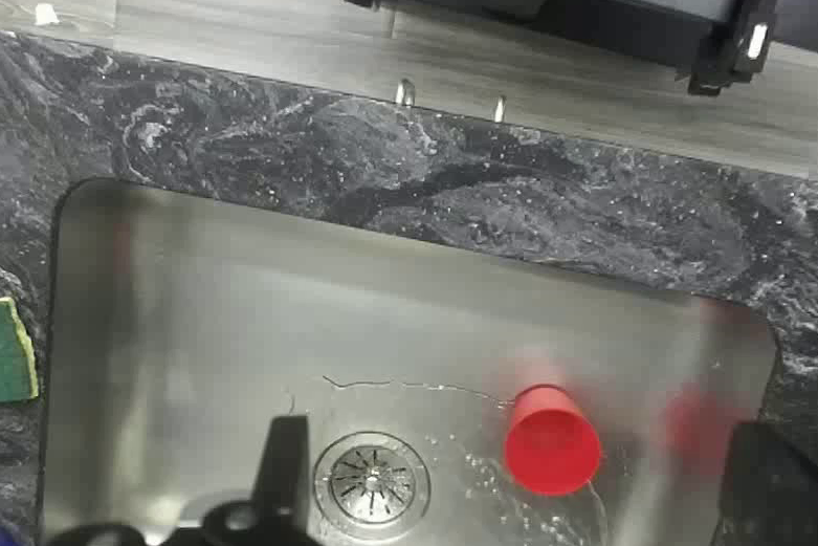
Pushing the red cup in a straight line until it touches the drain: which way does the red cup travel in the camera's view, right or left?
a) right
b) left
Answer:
b
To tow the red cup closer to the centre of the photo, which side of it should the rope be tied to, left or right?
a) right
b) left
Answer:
b
